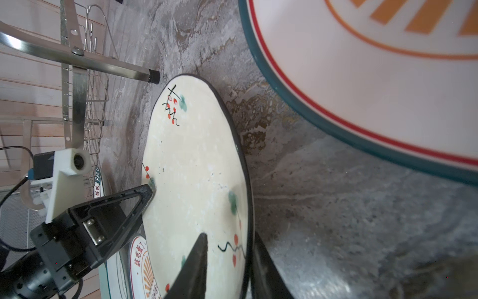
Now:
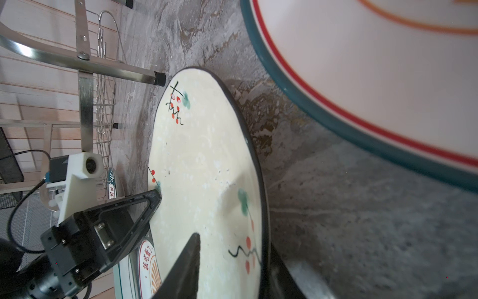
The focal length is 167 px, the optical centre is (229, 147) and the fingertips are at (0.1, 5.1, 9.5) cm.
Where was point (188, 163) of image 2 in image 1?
[183, 162]
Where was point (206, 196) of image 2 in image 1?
[198, 195]
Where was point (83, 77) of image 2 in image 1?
[78, 73]
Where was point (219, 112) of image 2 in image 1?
[214, 118]
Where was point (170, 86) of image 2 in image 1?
[167, 88]
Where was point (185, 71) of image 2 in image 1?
[182, 77]
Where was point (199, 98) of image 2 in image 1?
[196, 103]
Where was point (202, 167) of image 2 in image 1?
[196, 168]
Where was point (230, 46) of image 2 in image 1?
[227, 50]
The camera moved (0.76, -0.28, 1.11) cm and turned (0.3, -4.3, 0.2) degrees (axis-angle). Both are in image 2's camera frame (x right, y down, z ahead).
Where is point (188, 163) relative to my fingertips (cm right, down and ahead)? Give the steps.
Match in image 1: (183, 162)
Lens distortion: small
With the camera's turn undone = (183, 162) rotated by (-0.3, 4.3, -0.2) degrees = (196, 163)
Shift in x = 196 - 188 = 8 px, too small to triangulate
Depth by eye ≈ 15.8 cm
Right of the camera = (x - centre x) × depth / focal length = (188 - 229) × 15.8 / 167 = -3.9 cm
Down from the camera = (y - centre y) × depth / focal length = (163 - 147) × 15.8 / 167 = 1.5 cm
Offset = (right, down, depth) - fingertips = (-3.9, 1.5, 15.8) - (0.1, 5.1, 9.5) = (-4.0, -3.6, 6.3) cm
Between the fingers? no
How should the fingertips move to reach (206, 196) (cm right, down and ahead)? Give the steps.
Match in image 1: (198, 195)
Lens distortion: small
With the camera's turn undone = (198, 195) rotated by (-0.3, 4.3, -0.2) degrees = (211, 196)
Shift in x = 211 - 206 = 5 px, too small to triangulate
Depth by eye ≈ 13.8 cm
Right of the camera ≈ -1.9 cm
Down from the camera ≈ 3.8 cm
Offset = (right, down, depth) - fingertips = (-1.9, 3.8, 13.8) - (0.1, 5.1, 9.5) = (-2.0, -1.3, 4.3) cm
Between the fingers? no
